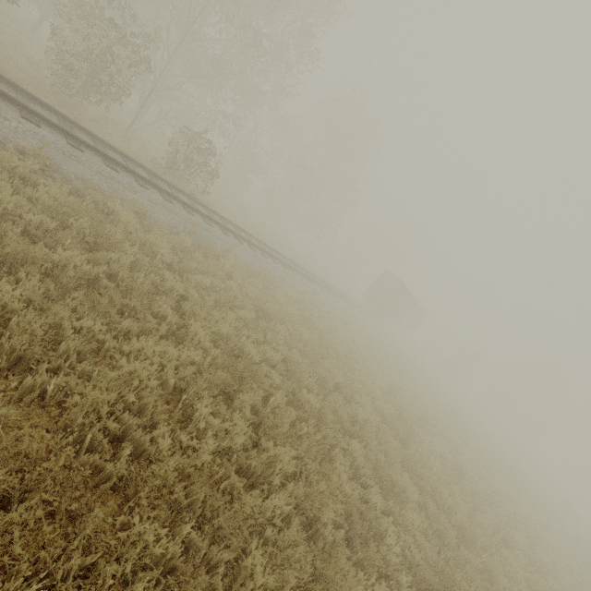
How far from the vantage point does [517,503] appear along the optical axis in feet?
44.6

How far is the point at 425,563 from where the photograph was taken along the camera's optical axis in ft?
17.7

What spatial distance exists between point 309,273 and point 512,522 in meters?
17.0

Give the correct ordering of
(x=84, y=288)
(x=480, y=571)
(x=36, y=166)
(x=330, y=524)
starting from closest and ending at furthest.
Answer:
(x=330, y=524) → (x=84, y=288) → (x=36, y=166) → (x=480, y=571)

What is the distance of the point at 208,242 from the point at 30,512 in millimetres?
8921

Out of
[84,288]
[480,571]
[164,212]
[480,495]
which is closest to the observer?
[84,288]

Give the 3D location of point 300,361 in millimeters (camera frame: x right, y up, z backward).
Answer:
(148, -1927, -8625)

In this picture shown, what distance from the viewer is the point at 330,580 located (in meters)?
3.74

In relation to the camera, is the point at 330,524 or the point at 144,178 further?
the point at 144,178

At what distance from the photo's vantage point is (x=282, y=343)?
8.91m

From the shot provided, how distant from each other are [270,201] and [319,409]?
3215 cm

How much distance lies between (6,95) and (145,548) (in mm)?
10127

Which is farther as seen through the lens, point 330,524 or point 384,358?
point 384,358

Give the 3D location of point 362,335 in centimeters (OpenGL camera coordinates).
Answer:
(442, -265, -1952)

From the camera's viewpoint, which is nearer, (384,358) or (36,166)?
(36,166)

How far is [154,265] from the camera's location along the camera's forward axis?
7.41m

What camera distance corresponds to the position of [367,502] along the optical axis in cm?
606

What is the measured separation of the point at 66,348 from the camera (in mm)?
3785

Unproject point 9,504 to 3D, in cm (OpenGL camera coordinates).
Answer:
(-243, -178, -252)

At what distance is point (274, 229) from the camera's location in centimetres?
3253

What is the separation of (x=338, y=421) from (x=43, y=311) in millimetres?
6600

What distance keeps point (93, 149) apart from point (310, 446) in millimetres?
10133

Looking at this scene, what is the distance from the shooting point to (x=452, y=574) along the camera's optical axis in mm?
5363
